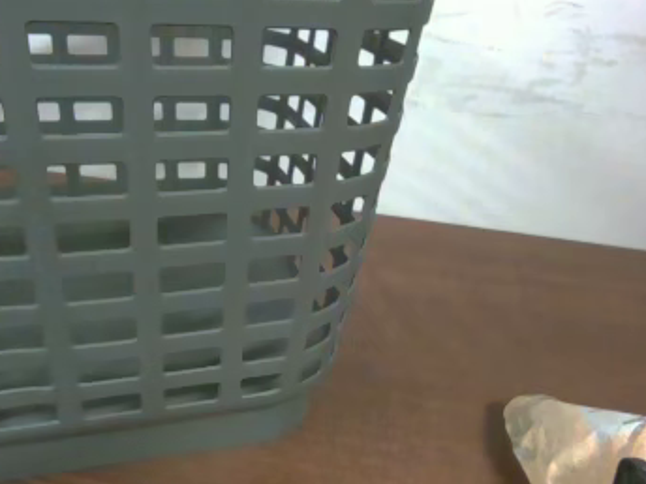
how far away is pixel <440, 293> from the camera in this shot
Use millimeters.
495 millimeters.
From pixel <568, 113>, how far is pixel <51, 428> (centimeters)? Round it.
50 centimeters.
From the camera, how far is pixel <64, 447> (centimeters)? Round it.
28 centimeters.
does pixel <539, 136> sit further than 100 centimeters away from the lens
No.
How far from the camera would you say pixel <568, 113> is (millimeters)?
567 millimeters.
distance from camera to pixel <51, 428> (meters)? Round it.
0.27 meters.
